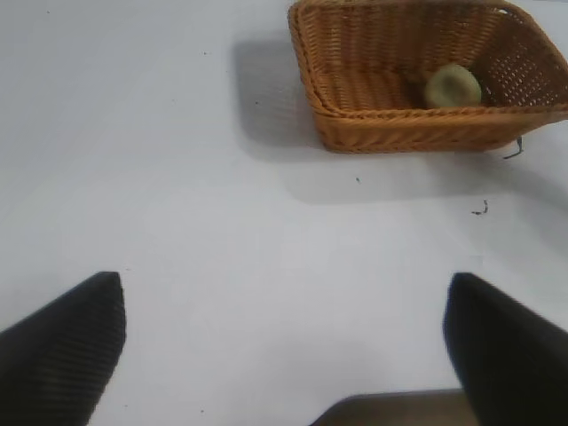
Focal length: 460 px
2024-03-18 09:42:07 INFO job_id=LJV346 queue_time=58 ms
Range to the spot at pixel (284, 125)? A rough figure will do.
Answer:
46 centimetres
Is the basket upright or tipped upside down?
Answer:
Upright
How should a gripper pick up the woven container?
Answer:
Grip its rim and keep it level
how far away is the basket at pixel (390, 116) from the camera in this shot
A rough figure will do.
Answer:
38 centimetres
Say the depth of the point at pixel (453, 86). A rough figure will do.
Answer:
47 centimetres
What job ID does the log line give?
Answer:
The job ID is LJV346.
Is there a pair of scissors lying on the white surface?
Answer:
No, there are no scissors on the white surface.
